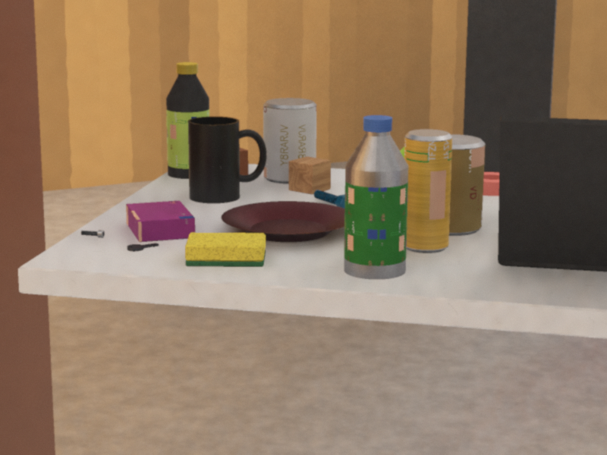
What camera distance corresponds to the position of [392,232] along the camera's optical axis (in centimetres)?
136.1

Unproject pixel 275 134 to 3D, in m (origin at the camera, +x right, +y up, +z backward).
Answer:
(-0.039, 0.128, -1.790)

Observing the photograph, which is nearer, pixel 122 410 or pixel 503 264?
pixel 503 264

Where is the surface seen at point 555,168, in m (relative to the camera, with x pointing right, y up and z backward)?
(0.252, 0.059, -1.297)

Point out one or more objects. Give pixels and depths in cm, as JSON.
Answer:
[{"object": "bottle", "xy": [375, 205], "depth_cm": 134.9}, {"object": "sponge", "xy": [225, 249], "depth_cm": 140.7}]

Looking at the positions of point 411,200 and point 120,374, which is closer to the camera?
point 411,200

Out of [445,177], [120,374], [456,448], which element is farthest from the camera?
[120,374]

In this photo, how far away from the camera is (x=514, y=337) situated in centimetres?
351.6

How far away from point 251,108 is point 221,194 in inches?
150.12

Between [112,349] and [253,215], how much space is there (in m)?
1.895

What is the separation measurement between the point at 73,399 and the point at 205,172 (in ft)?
5.025

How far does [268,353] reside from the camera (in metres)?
3.382

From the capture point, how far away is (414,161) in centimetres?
144.4

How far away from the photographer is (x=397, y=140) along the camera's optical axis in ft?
19.139

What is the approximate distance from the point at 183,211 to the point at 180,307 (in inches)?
87.74

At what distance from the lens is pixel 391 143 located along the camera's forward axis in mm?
1356

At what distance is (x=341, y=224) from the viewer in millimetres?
1537

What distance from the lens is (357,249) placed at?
53.85 inches
